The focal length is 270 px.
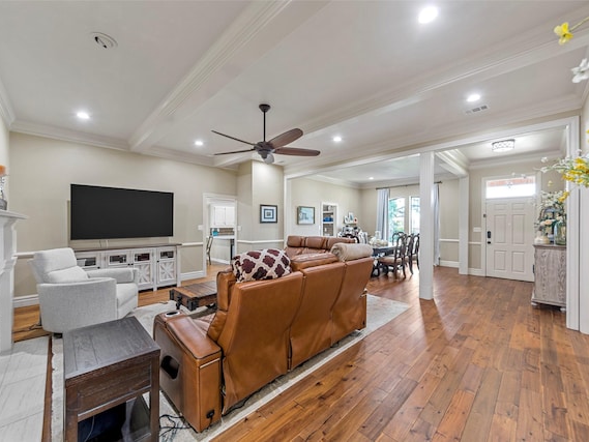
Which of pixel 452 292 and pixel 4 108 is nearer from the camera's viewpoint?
pixel 4 108

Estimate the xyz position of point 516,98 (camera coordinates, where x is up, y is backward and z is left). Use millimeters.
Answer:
(1489, -3289, -2703)

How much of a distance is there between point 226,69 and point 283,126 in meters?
1.95

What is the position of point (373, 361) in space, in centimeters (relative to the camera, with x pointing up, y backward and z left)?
(-134, -254, -75)

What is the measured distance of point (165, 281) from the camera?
530cm

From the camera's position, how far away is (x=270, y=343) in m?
2.04

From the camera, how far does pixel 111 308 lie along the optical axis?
3.09m

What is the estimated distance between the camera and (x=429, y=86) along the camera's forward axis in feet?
9.34

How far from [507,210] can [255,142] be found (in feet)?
18.9

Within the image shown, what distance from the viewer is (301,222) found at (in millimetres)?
7893

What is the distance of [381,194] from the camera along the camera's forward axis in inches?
361

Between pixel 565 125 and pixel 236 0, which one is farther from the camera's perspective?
pixel 565 125

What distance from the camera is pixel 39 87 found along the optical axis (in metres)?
3.15

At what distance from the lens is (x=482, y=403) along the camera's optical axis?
200cm

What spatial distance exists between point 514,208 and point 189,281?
742cm

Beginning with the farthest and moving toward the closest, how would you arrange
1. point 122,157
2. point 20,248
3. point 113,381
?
point 122,157
point 20,248
point 113,381

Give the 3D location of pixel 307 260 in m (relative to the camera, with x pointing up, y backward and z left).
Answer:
(-0.33, -2.23, -0.11)

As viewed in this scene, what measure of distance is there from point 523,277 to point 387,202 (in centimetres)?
413

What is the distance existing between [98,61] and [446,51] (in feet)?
11.0

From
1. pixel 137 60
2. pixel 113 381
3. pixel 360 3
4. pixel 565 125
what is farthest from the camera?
pixel 565 125

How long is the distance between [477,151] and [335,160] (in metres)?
2.92

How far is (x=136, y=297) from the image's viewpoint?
3654 millimetres
